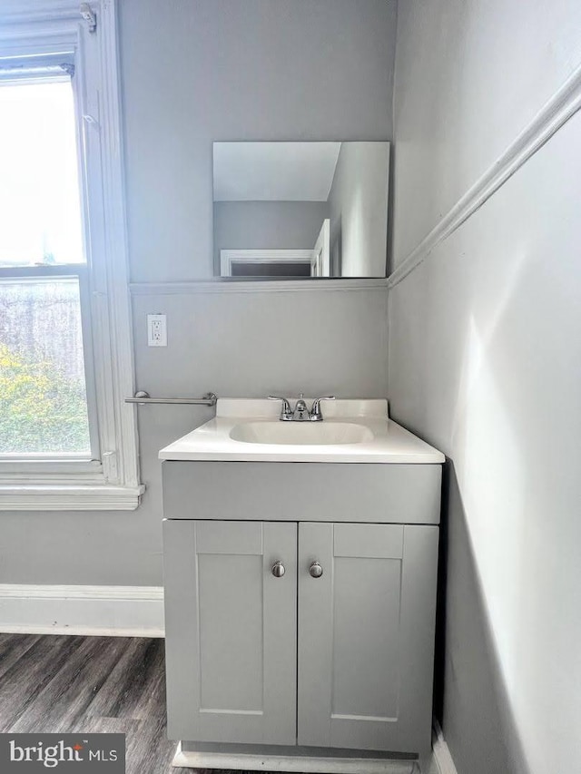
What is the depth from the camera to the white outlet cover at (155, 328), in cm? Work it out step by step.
Edges: (156, 313), (157, 347)
Physical span parallel to the image plane ≈ 12.9 cm
Span in pixels = √((157 − 156)² + (347 − 313)²) = 34 px
Focal length ≈ 360 px
Depth = focal length × physical span / span in pixels = 360 × 12.9 / 34 = 136.6 cm
